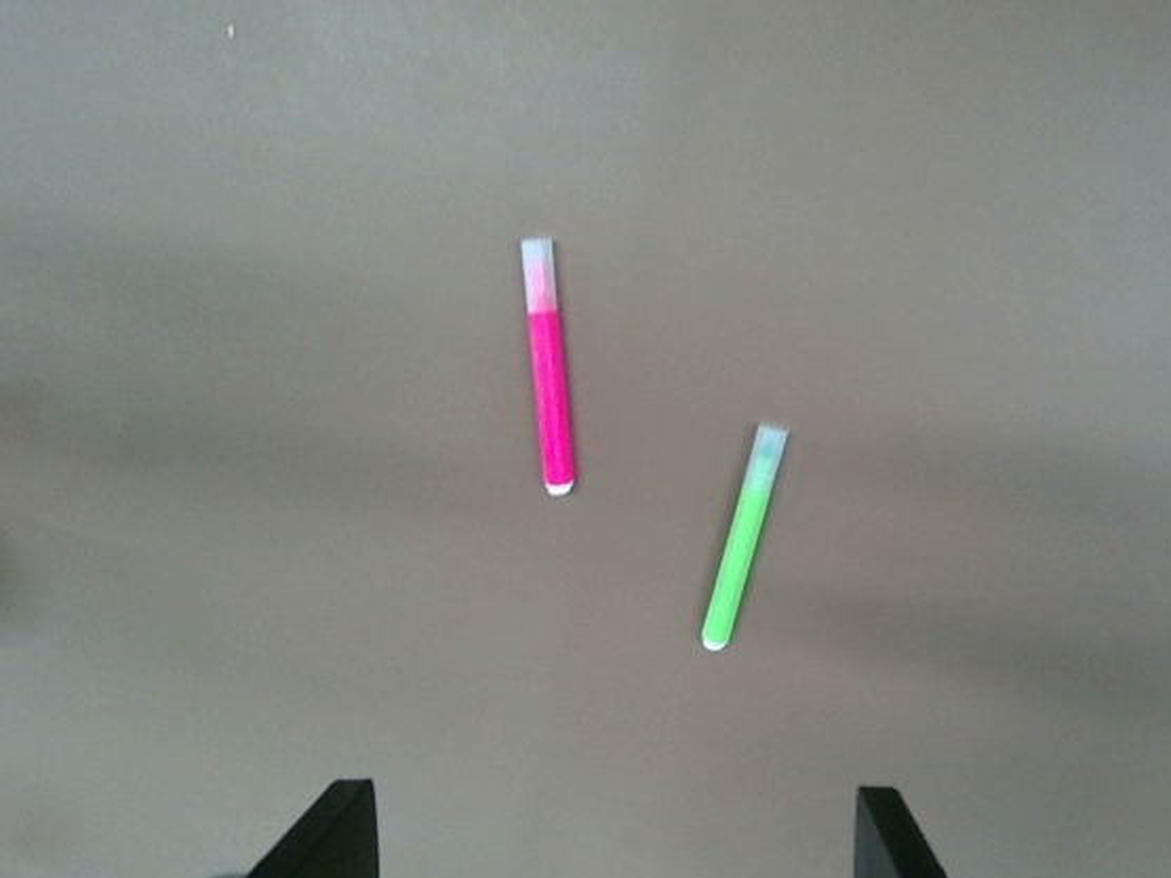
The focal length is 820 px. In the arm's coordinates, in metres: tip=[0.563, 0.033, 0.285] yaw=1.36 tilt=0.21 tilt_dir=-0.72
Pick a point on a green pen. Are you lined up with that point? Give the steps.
Green pen: pixel (769, 443)
Spot straight below the gripper: (709, 458)
Gap right in the picture ≈ 0.032 m
Gap up in the picture ≈ 0.010 m
Picture right, in the arm's axes = (cos(yaw), sin(yaw)) = (cos(1.36), sin(1.36)) = (0.209, 0.978)
Picture up, in the arm's axes = (-sin(yaw), cos(yaw)) = (-0.978, 0.209)
Move = gap right × picture right + gap up × picture up = 0.032 × (0.209, 0.978) + 0.010 × (-0.978, 0.209) = (-0.003, 0.033) m
Goal = tip + move = (0.563, 0.033) + (-0.003, 0.033) = (0.560, 0.066) m
Length of the move = √((-0.003)² + 0.033²) = 0.033 m
Lined up (within 0.02 m)? 0.033 ≥ 0.02, so no
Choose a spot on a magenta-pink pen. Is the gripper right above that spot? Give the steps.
Magenta-pink pen: pixel (540, 272)
Spot straight below the gripper: (709, 458)
Gap right in the picture ≈ -0.084 m
Gap up in the picture ≈ 0.098 m
Picture right, in the arm's axes = (cos(yaw), sin(yaw)) = (cos(1.36), sin(1.36)) = (0.209, 0.978)
Picture up, in the arm's axes = (-sin(yaw), cos(yaw)) = (-0.978, 0.209)
Move = gap right × picture right + gap up × picture up = -0.084 × (0.209, 0.978) + 0.098 × (-0.978, 0.209) = (-0.113, -0.062) m
Goal = tip + move = (0.563, 0.033) + (-0.113, -0.062) = (0.450, -0.029) m
Length of the move = √((-0.113)² + (-0.062)²) = 0.129 m
Lined up (within 0.02 m)? 0.129 ≥ 0.02, so no
